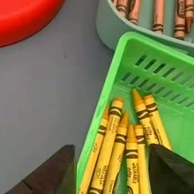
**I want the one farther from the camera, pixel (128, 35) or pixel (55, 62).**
pixel (55, 62)

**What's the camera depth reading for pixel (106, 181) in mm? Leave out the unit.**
200

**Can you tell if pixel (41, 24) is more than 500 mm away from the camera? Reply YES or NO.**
NO

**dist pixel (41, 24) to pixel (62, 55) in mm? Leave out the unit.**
27

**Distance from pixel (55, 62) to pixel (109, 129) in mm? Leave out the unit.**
66

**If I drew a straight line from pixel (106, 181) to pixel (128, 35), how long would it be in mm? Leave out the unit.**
99

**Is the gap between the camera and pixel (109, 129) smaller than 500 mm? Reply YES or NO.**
YES

